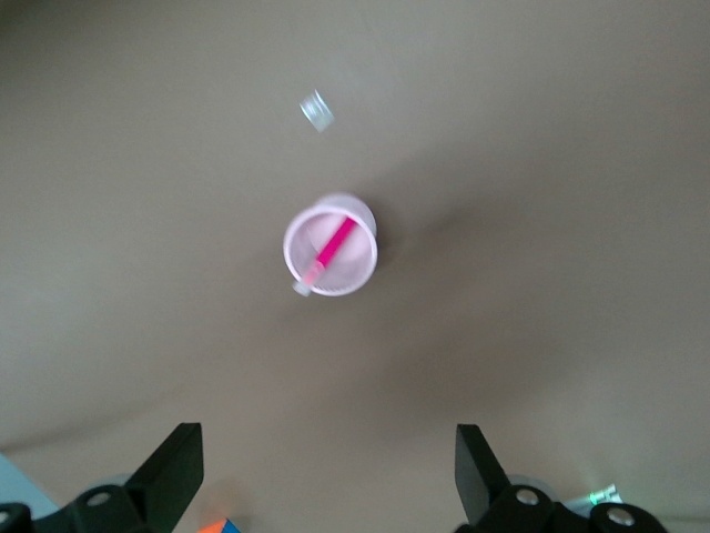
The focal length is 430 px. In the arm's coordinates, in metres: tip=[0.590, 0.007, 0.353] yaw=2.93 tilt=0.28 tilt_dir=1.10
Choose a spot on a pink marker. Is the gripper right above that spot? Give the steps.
Pink marker: pixel (333, 245)
Going straight down, the gripper lands at: (370, 220)
Offset right in the image ≈ -0.037 m
Offset up in the image ≈ -0.017 m
Image right, in the arm's axes = (cos(yaw), sin(yaw)) = (cos(2.93), sin(2.93)) = (-0.978, 0.210)
Image up, in the arm's axes = (-sin(yaw), cos(yaw)) = (-0.210, -0.978)
Move = offset right · image right + offset up · image up = -0.037 · (-0.978, 0.210) + (-0.017) · (-0.210, -0.978) = (0.040, 0.009) m
New position = tip + move = (0.590, 0.007) + (0.040, 0.009) = (0.630, 0.016) m
Length of the move = √(0.040² + 0.009²) = 0.041 m
Lined up (within 0.02 m)? 0.041 ≥ 0.02, so no
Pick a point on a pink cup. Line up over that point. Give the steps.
Pink cup: pixel (366, 270)
Going straight down, the gripper lands at: (370, 220)
Offset right in the image ≈ -0.002 m
Offset up in the image ≈ -0.040 m
Image right, in the arm's axes = (cos(yaw), sin(yaw)) = (cos(2.93), sin(2.93)) = (-0.978, 0.210)
Image up, in the arm's axes = (-sin(yaw), cos(yaw)) = (-0.210, -0.978)
Move = offset right · image right + offset up · image up = -0.002 · (-0.978, 0.210) + (-0.040) · (-0.210, -0.978) = (0.010, 0.039) m
New position = tip + move = (0.590, 0.007) + (0.010, 0.039) = (0.600, 0.046) m
Length of the move = √(0.010² + 0.039²) = 0.040 m
Lined up already (within 0.02 m)? 0.040 ≥ 0.02, so no
